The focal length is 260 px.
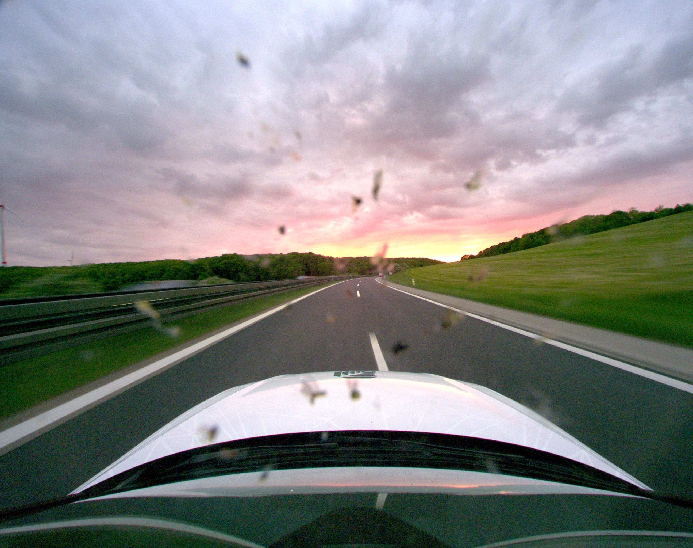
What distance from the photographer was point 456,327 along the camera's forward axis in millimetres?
7324

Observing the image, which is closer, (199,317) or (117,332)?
(117,332)

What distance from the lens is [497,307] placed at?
11288mm

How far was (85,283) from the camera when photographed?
67.0 ft

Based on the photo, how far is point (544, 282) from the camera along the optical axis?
22709 millimetres

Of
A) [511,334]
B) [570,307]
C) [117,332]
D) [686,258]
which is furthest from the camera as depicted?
[686,258]

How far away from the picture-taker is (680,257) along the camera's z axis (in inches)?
1014

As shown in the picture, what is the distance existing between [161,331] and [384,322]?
19.8 ft

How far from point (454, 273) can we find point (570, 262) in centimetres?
1774

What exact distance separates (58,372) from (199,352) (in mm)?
1879

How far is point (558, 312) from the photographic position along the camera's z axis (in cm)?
869

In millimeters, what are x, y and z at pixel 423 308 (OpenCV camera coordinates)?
(3205, 1575, 11484)

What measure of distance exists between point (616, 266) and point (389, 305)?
93.5 ft

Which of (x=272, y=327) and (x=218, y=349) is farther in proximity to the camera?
(x=272, y=327)

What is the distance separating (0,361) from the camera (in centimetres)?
312

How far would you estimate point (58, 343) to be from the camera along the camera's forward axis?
3.79m

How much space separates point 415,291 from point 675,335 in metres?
17.1

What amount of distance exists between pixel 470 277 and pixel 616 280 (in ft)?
67.0

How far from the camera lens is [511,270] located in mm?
41453

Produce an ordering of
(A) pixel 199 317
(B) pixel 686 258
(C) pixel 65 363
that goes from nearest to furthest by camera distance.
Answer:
1. (C) pixel 65 363
2. (A) pixel 199 317
3. (B) pixel 686 258

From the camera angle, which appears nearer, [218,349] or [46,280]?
[218,349]

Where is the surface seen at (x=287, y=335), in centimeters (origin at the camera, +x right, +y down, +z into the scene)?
(-164, 158, 662)

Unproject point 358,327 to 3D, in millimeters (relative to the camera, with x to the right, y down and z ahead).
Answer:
(211, 1549, 7468)
